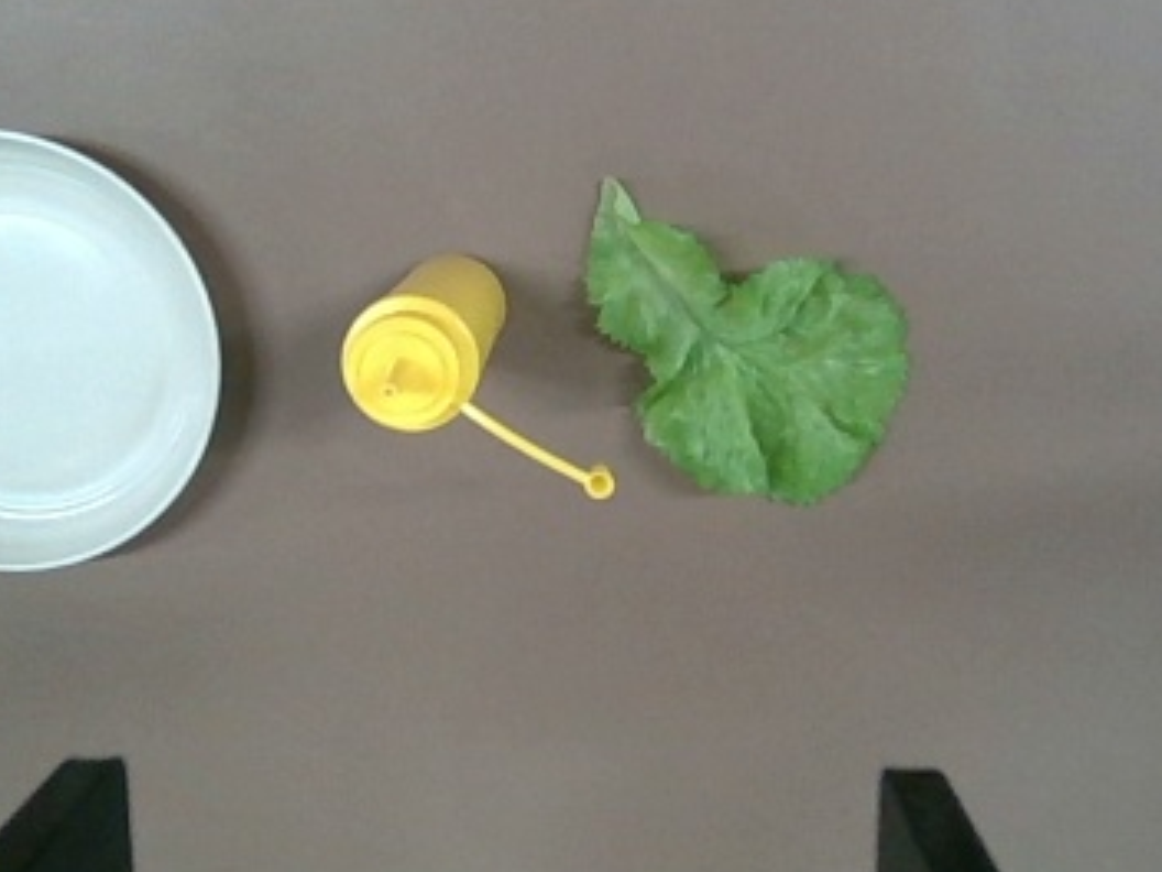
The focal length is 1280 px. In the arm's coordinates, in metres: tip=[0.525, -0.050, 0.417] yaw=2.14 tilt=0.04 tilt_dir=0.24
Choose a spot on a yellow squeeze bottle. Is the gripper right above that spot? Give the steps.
Yellow squeeze bottle: pixel (417, 345)
Where the gripper would land: (578, 318)
Error right in the image ≈ -0.050 m
Error up in the image ≈ 0.015 m (as if seen from straight overhead; perspective puts the point's pixel below the landing spot)
Image right, in the arm's axes = (cos(yaw), sin(yaw)) = (cos(2.14), sin(2.14)) = (-0.539, 0.842)
Image up, in the arm's axes = (-sin(yaw), cos(yaw)) = (-0.842, -0.539)
Move = error right × image right + error up × image up = -0.050 × (-0.539, 0.842) + 0.015 × (-0.842, -0.539) = (0.014, -0.050) m
Target = tip + move = (0.525, -0.050) + (0.014, -0.050) = (0.539, -0.100) m
Length of the move = √(0.014² + (-0.050)²) = 0.052 m
Lined up (within 0.02 m)? 0.052 ≥ 0.02, so no
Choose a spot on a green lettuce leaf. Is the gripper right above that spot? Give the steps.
Green lettuce leaf: pixel (777, 368)
Where the gripper would land: (578, 318)
Error right in the image ≈ 0.088 m
Error up in the image ≈ -0.021 m
Image right, in the arm's axes = (cos(yaw), sin(yaw)) = (cos(2.14), sin(2.14)) = (-0.539, 0.842)
Image up, in the arm's axes = (-sin(yaw), cos(yaw)) = (-0.842, -0.539)
Move = error right × image right + error up × image up = 0.088 × (-0.539, 0.842) + (-0.021) × (-0.842, -0.539) = (-0.030, 0.085) m
Target = tip + move = (0.525, -0.050) + (-0.030, 0.085) = (0.495, 0.035) m
Length of the move = √((-0.030)² + 0.085²) = 0.090 m
Lined up (within 0.02 m)? 0.090 ≥ 0.02, so no
